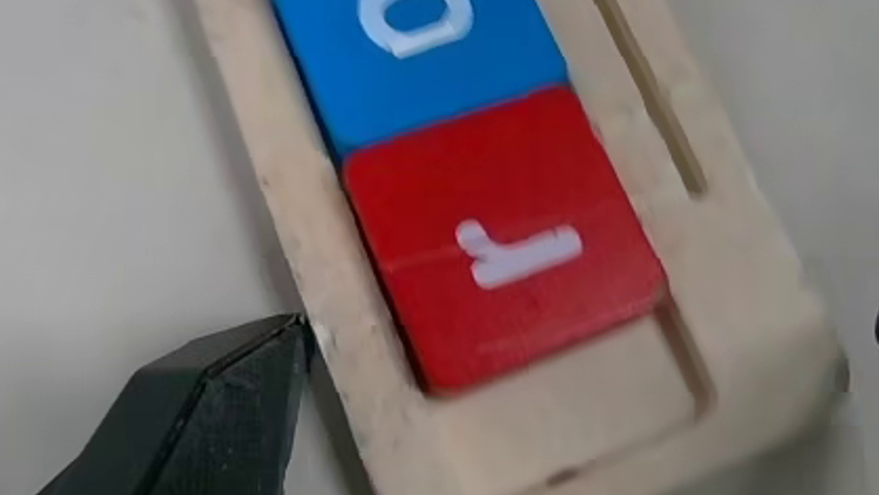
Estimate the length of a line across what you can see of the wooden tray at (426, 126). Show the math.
Actual size ≈ 6.1 cm
Endpoints: (262, 192), (675, 28)
Size in pixels = sqrt((675 - 262)^2 + (192 - 28)^2) = 444 px
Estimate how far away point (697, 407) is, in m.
0.103
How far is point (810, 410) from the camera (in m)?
0.106
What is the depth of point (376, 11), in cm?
10.3
